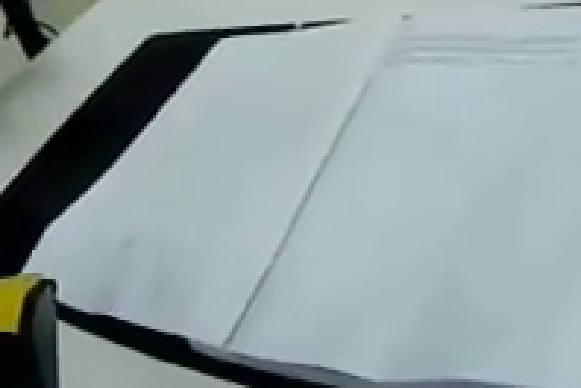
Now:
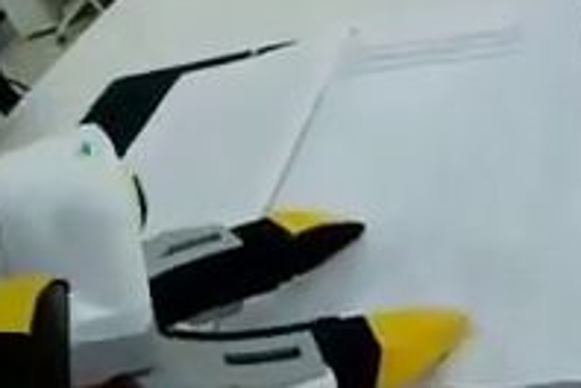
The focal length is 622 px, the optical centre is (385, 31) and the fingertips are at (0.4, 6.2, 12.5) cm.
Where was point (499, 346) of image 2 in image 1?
[534, 355]
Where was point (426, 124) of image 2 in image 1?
[475, 123]
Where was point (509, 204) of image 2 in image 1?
[554, 213]
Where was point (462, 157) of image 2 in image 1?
[509, 160]
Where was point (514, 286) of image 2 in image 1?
[554, 296]
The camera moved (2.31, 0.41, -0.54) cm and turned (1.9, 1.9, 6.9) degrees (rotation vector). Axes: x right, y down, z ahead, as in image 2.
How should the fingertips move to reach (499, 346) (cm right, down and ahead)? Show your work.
Same point in image 1: (534, 355)
Lens distortion: too large to triangulate
Depth by eye ≈ 21.7 cm
Right of the camera ≈ 4.5 cm
Down from the camera ≈ 12.2 cm
From the fingertips = (right, down, depth) - fingertips = (4.5, 12.2, 21.7) - (0.4, 6.2, 12.5) = (4.1, 6.0, 9.2) cm
Is that point where the fingertips would close? no
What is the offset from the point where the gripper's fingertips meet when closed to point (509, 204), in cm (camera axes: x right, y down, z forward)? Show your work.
Same point in image 1: (554, 213)
Lens distortion: too large to triangulate
Depth by eye ≈ 28.3 cm
Right of the camera ≈ 5.9 cm
Down from the camera ≈ 8.2 cm
From the fingertips = (right, down, depth) - fingertips = (5.9, 8.2, 28.3) - (0.4, 6.2, 12.5) = (5.5, 2.0, 15.8) cm
Is that point where the fingertips would close? no
